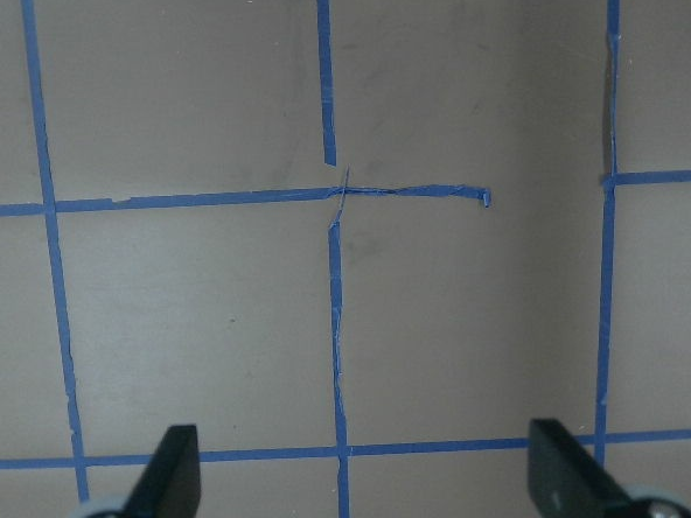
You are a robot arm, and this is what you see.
- Work out how far the gripper fingertips are from the blue tape at <43, 141>. Use millimetres. Answer in JSON.
- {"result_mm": 414}
